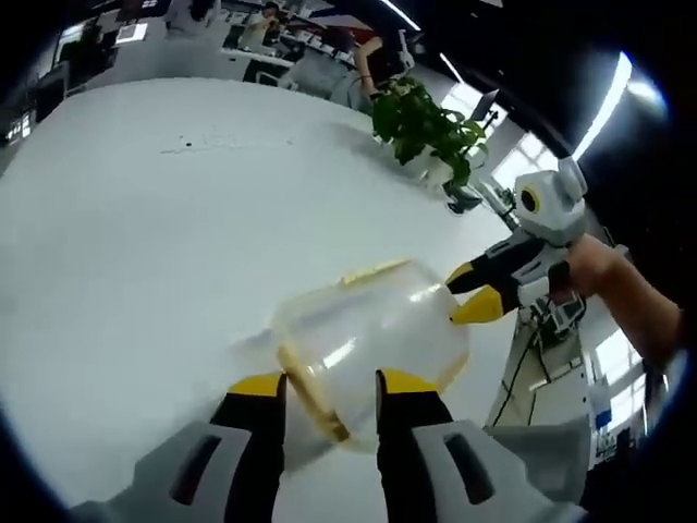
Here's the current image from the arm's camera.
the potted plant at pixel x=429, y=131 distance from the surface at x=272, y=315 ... 57.2 cm
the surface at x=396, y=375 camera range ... 10.2 cm
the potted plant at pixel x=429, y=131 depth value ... 49.9 cm
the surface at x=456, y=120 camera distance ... 49.4 cm
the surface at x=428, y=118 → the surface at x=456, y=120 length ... 10.1 cm
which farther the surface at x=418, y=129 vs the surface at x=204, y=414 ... the surface at x=418, y=129
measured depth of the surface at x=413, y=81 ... 52.3 cm
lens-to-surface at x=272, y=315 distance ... 19.6 cm
